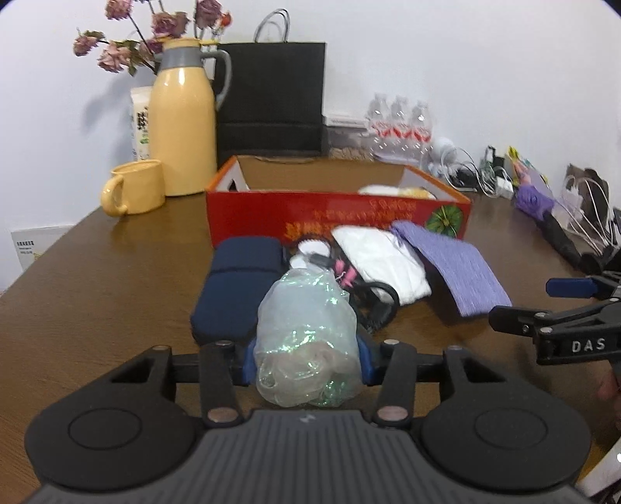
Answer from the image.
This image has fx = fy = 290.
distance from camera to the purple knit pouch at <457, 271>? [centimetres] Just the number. 24.5
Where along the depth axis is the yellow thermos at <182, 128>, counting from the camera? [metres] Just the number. 0.450
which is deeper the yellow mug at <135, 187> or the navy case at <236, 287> yellow mug
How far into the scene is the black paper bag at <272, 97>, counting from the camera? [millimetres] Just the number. 573
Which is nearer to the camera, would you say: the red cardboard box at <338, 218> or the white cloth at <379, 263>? white cloth
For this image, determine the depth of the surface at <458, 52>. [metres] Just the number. 0.614
